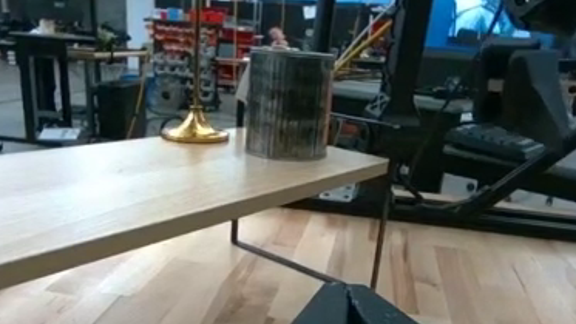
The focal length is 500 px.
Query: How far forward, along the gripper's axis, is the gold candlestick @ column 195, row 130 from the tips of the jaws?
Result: approximately 0.346 metres
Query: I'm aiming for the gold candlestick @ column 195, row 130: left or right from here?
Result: left
